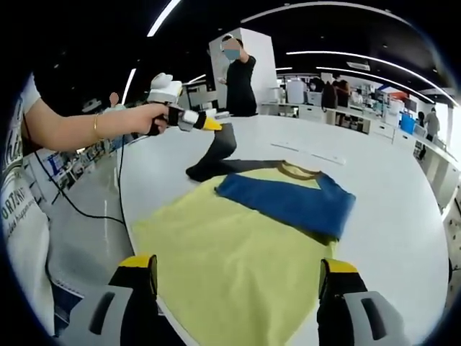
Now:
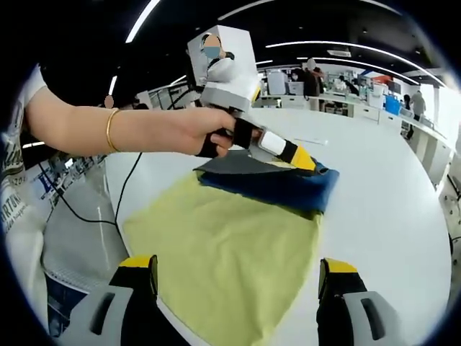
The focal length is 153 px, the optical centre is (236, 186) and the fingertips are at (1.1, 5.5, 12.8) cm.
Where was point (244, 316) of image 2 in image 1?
[254, 333]
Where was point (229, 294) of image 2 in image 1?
[239, 311]
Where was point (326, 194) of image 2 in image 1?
[342, 220]
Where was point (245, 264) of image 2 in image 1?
[258, 283]
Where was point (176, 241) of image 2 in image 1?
[187, 252]
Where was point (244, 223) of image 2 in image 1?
[259, 242]
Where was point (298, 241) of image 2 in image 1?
[312, 265]
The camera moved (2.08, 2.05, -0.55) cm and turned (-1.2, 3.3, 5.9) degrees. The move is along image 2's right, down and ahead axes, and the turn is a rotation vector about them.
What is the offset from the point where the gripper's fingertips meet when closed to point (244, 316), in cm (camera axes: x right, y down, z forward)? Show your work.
In image 1: (254, 333)
Lens distortion: too large to triangulate
Depth by eye ~ 12.6 cm
Right of the camera ~ 0.9 cm
Down from the camera ~ 14.7 cm
From the fingertips = (right, down, depth) - fingertips = (0.9, 14.7, 12.6) - (1.1, 5.5, 12.8) = (-0.2, 9.2, -0.2) cm
If I closed now, would that point be between the fingertips? no
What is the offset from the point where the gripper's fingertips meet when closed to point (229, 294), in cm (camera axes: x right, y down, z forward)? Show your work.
In image 1: (239, 311)
Lens distortion: too large to triangulate
Depth by eye ~ 15.2 cm
Right of the camera ~ -0.8 cm
Down from the camera ~ 13.2 cm
From the fingertips = (right, down, depth) - fingertips = (-0.8, 13.2, 15.2) - (1.1, 5.5, 12.8) = (-1.9, 7.7, 2.4) cm
If I closed now, would that point be between the fingertips? no
